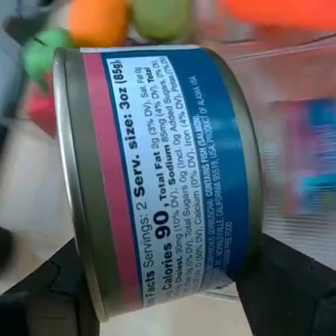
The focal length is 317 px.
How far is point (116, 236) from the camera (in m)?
0.069
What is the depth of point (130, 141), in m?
0.069
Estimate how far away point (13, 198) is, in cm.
43.2
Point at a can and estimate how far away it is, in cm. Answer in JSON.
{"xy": [157, 176], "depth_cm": 6.9}
